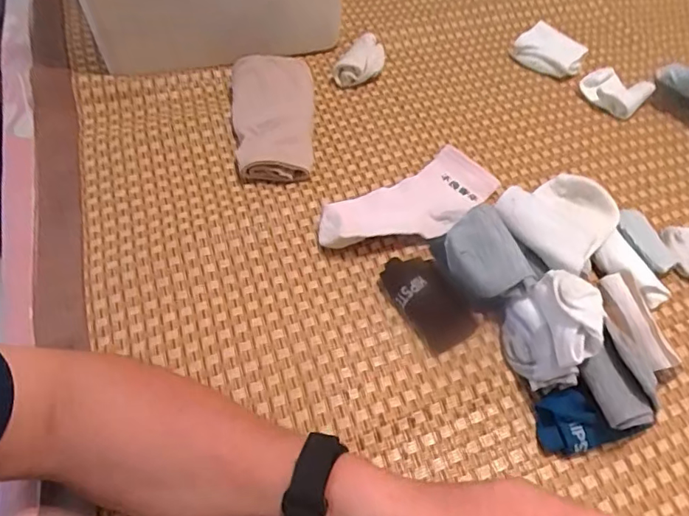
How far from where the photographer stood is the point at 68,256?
500 mm

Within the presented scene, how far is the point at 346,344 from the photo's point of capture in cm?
43.8

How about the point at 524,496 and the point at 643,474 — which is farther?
the point at 643,474

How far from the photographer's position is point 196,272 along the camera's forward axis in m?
0.480

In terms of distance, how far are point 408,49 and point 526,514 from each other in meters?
0.637

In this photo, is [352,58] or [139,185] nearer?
[139,185]

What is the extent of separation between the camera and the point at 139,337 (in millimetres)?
442

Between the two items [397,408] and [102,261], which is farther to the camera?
[102,261]

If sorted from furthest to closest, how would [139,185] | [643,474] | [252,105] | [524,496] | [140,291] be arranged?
[252,105] → [139,185] → [140,291] → [643,474] → [524,496]

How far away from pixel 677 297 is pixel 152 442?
47.8 cm

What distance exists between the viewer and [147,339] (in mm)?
441

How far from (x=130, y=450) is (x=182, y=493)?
4.3 cm

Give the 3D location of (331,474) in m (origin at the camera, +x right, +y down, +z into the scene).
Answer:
(-0.008, 0.134, 0.313)

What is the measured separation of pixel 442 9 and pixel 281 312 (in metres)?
0.608

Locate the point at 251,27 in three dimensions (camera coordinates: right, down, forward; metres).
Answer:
(-0.125, -0.309, 0.678)

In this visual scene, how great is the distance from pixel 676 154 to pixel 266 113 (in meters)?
0.507

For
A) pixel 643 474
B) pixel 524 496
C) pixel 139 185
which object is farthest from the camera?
pixel 139 185

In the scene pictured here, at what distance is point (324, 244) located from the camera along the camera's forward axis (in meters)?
0.492

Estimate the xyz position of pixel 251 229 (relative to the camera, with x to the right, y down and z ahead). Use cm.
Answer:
(-9.3, -2.9, 51.1)

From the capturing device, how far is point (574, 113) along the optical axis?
662 mm

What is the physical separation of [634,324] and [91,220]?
0.521 m

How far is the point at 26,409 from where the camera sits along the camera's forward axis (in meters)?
0.319

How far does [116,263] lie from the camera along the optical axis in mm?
483
